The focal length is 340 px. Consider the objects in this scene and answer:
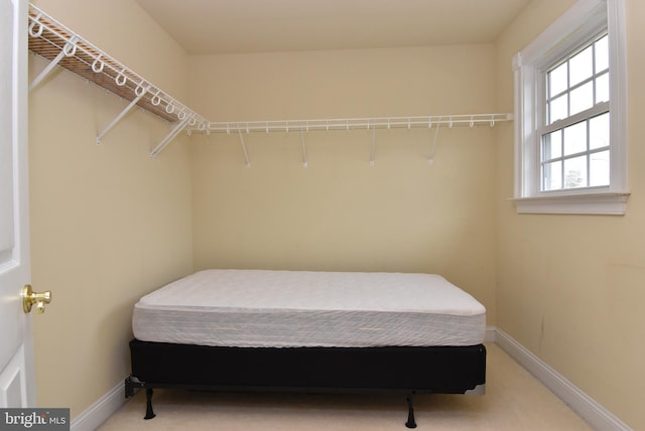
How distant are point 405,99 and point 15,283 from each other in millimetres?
2716

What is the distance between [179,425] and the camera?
70.5 inches

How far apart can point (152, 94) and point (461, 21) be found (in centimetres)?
215

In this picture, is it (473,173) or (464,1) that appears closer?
(464,1)

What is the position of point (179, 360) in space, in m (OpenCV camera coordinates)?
(-0.75, 0.76, 1.79)

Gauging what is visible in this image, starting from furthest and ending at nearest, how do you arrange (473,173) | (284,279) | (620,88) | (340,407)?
(473,173), (284,279), (340,407), (620,88)

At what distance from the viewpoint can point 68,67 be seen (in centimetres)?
159

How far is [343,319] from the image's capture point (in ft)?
5.84

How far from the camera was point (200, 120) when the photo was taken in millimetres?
2502

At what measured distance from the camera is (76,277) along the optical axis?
167 centimetres

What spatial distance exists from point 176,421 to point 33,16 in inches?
75.6

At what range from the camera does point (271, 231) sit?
2928 millimetres

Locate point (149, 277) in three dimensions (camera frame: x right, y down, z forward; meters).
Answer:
(-1.16, 0.41, 2.28)

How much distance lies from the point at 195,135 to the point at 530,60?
263 centimetres

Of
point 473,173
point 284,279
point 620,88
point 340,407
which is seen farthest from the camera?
point 473,173

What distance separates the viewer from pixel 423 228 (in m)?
2.83

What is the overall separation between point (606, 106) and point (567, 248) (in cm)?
78

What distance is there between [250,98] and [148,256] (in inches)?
60.7

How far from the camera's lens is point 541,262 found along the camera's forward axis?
7.26 ft

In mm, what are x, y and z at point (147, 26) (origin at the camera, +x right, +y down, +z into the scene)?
(-1186, -1281, 2309)

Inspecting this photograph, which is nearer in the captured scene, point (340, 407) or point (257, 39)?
point (340, 407)

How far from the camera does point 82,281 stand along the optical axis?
1.71 m

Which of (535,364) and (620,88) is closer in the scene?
(620,88)
